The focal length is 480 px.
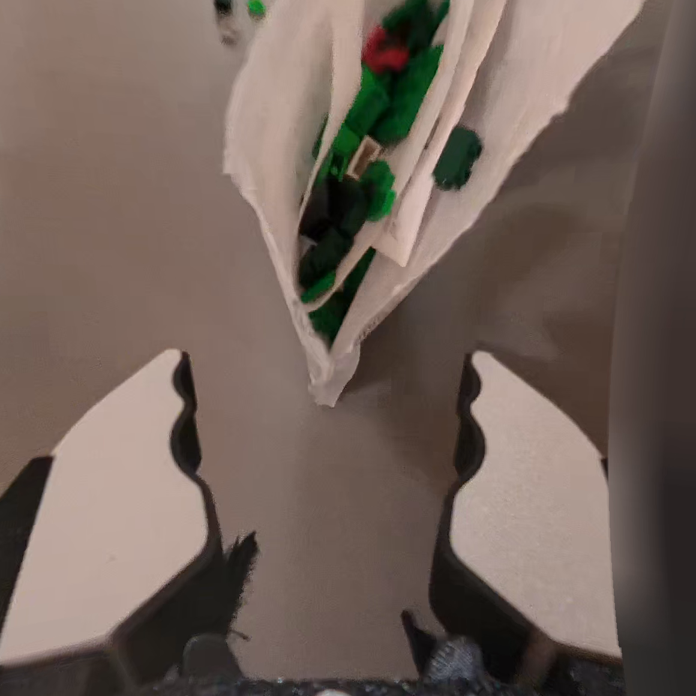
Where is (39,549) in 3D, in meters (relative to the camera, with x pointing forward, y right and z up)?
(0.067, -0.046, -0.030)

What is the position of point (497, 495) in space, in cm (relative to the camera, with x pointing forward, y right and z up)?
(8.1, 2.5, -2.6)

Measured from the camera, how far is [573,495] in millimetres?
81

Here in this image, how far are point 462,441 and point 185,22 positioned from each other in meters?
0.297

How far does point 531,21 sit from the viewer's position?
135 mm

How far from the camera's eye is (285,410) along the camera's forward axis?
0.246m

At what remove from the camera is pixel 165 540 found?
0.070m

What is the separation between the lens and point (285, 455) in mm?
241

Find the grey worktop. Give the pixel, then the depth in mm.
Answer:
(63, 184), 253 mm

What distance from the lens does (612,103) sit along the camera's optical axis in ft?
1.060

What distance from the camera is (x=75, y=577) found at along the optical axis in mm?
63

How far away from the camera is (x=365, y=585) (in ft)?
0.764

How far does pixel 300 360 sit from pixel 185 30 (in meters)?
0.199
